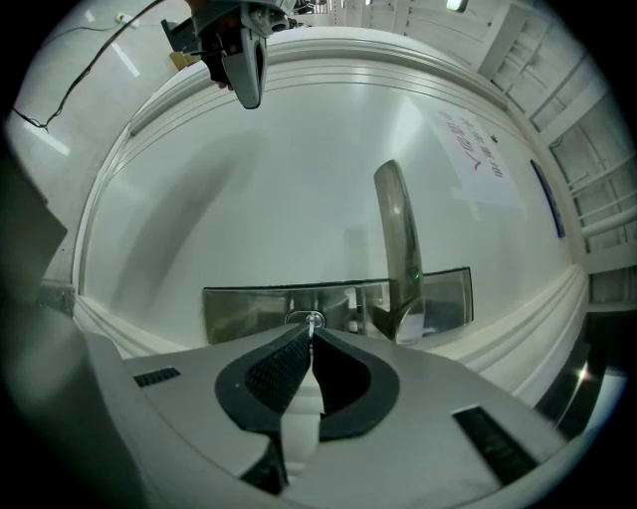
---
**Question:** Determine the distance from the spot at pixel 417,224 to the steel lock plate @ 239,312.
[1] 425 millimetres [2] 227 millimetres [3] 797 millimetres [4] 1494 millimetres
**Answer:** [2] 227 millimetres

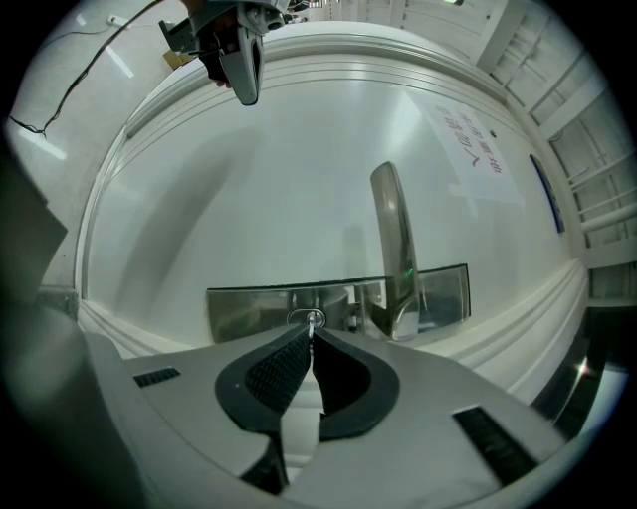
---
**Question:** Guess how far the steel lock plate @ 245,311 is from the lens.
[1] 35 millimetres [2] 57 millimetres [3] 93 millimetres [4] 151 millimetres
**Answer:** [4] 151 millimetres

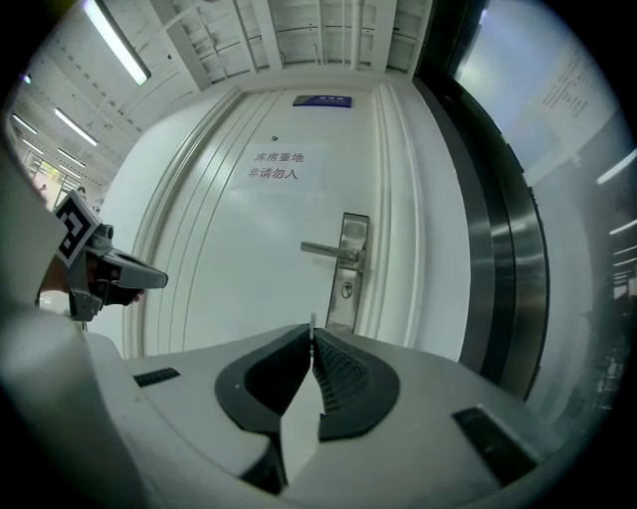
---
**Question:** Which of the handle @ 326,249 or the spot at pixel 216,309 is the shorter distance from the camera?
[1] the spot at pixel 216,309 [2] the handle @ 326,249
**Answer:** [2] the handle @ 326,249

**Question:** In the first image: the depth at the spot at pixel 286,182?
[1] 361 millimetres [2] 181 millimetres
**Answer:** [2] 181 millimetres

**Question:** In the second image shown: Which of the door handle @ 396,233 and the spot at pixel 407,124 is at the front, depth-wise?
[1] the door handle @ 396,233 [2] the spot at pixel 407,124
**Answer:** [1] the door handle @ 396,233

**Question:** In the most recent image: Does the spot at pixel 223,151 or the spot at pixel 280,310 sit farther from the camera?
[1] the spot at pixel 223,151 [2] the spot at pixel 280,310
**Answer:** [1] the spot at pixel 223,151

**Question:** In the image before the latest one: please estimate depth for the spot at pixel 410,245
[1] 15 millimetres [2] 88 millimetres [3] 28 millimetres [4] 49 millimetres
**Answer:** [2] 88 millimetres

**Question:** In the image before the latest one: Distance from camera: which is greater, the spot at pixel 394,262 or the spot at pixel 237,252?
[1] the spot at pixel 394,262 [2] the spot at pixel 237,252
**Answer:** [2] the spot at pixel 237,252

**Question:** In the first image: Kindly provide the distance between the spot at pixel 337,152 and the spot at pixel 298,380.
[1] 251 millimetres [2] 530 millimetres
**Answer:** [1] 251 millimetres

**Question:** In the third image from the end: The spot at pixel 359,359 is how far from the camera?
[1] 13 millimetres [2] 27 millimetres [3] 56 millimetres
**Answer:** [3] 56 millimetres

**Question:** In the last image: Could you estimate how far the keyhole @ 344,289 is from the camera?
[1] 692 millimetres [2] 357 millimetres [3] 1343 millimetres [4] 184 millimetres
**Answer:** [2] 357 millimetres

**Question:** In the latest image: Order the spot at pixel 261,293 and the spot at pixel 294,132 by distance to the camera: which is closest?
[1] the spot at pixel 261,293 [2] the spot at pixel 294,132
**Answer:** [1] the spot at pixel 261,293

